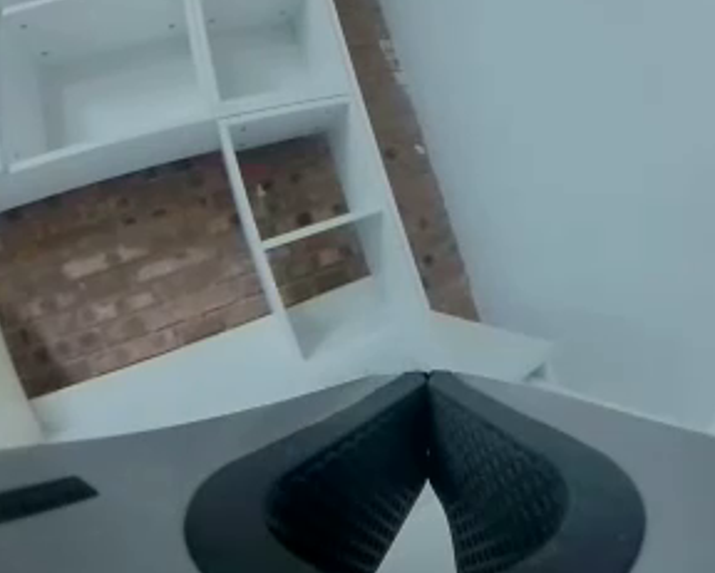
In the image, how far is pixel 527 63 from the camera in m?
0.609

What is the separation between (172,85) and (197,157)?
185 millimetres

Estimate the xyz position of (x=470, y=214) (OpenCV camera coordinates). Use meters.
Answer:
(0.315, -0.196, 1.009)

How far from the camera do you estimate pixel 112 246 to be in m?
0.869

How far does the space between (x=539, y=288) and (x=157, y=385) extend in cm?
89.6

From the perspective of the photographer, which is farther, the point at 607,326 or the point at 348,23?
the point at 348,23

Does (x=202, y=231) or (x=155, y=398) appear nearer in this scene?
(x=155, y=398)

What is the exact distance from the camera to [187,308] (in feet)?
3.075

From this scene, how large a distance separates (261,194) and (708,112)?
3.180ft

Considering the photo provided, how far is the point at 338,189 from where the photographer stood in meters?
1.014

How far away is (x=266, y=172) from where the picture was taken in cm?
95.3

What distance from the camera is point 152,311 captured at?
914mm

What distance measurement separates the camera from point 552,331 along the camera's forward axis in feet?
2.957

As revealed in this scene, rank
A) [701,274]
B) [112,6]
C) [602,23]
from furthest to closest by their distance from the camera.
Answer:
[112,6] → [701,274] → [602,23]

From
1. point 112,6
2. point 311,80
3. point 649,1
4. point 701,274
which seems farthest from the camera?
point 311,80

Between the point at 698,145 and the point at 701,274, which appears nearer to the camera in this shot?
the point at 698,145

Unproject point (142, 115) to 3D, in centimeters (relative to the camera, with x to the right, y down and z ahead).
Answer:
(-52.1, -36.6, 79.1)

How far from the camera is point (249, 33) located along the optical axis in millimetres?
832

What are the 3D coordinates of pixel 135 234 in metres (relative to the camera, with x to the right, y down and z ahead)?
(-0.541, -0.102, 0.882)

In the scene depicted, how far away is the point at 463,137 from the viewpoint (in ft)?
2.954

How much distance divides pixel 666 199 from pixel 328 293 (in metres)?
0.799

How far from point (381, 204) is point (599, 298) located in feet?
1.703

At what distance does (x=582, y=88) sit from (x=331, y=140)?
0.595 m
